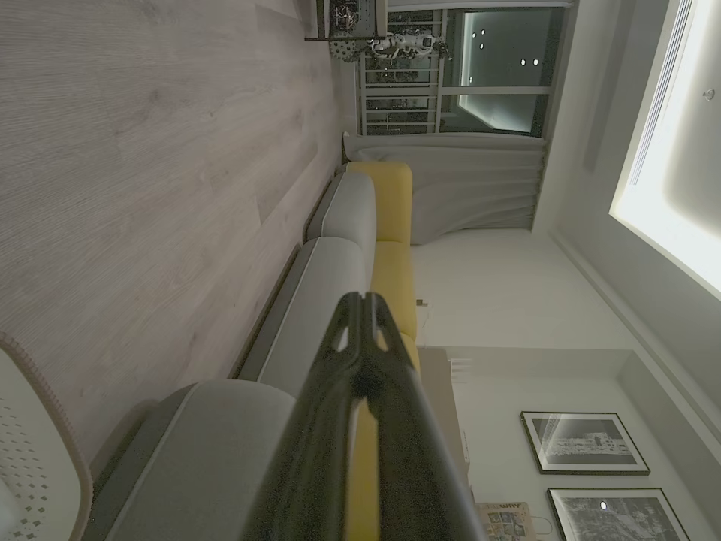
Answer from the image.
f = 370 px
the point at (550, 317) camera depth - 274.6 cm
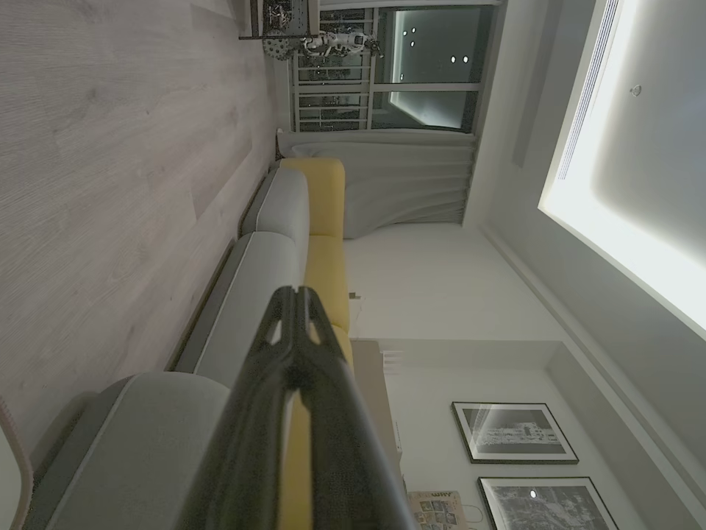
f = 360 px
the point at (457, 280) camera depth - 326.8 cm
